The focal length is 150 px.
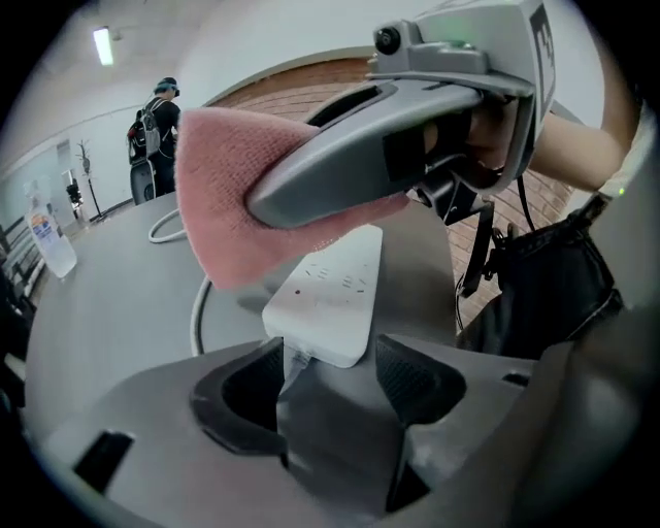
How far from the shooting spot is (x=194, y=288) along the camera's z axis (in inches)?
5.79

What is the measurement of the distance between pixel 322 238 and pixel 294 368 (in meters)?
0.106

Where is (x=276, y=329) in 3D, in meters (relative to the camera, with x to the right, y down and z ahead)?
(-0.041, 0.054, 0.114)

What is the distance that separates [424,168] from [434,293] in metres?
0.195

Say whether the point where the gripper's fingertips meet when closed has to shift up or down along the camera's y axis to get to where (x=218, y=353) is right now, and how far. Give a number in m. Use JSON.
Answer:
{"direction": "up", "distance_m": 0.022}

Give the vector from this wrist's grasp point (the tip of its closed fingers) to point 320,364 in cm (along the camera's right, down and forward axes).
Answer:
(-1.5, 3.3, 0.6)

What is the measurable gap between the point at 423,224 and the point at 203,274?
0.520 meters

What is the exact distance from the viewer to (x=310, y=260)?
0.170 meters

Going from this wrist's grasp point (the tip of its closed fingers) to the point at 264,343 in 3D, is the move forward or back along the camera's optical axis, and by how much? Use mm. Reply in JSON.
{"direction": "back", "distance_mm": 50}

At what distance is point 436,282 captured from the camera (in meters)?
0.219

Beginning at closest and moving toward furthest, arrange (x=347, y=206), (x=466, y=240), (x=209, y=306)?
1. (x=347, y=206)
2. (x=209, y=306)
3. (x=466, y=240)

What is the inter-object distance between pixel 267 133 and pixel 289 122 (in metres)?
0.015

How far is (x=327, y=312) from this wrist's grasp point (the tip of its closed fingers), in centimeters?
1.9

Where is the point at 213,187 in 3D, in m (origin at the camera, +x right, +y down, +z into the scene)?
(-0.057, -0.037, 0.063)

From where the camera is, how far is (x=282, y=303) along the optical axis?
12.3cm

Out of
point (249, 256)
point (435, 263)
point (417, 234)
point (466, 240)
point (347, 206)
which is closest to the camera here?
point (347, 206)

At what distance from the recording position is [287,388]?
0.097 metres

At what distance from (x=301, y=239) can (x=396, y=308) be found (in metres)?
0.137

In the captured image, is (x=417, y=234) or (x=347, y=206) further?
(x=417, y=234)

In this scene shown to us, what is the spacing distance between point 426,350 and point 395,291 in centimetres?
15.8

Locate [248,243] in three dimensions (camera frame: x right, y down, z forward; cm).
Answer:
(-5.1, -1.1, 9.2)

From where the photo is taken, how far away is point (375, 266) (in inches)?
7.18

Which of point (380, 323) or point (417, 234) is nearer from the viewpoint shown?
point (380, 323)

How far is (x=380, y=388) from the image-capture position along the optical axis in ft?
0.341

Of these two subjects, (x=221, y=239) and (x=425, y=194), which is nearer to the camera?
(x=221, y=239)

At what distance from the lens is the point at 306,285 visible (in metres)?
0.142

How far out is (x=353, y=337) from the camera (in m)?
0.109
